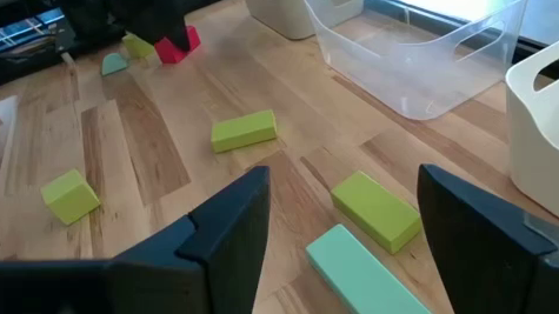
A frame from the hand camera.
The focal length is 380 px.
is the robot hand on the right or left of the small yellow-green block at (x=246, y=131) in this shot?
right
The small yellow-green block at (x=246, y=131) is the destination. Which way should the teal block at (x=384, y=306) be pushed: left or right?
left
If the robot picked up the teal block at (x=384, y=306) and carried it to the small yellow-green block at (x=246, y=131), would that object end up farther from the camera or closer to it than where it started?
farther
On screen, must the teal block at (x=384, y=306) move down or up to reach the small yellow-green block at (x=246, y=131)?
up
